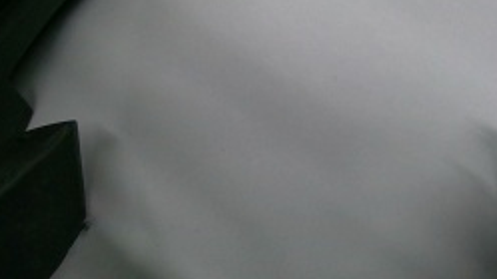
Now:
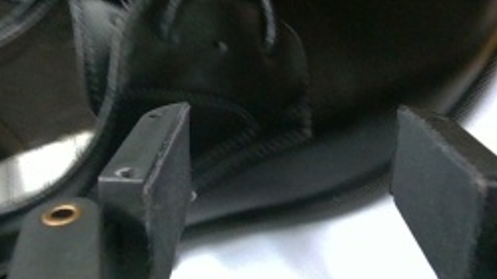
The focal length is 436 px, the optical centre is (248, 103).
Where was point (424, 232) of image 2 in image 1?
on the gripper
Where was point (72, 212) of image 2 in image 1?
on the gripper
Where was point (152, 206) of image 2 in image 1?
on the gripper
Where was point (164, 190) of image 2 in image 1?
on the gripper
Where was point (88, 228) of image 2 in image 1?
on the gripper
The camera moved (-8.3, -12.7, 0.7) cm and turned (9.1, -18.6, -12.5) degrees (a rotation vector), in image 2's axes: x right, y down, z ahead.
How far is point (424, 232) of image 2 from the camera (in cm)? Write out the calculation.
In image 1: it moves with the camera, so can't triangulate
Depth ≈ 8.8 cm
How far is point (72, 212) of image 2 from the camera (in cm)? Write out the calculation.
In image 1: it moves with the camera, so can't triangulate
Depth ≈ 6.6 cm
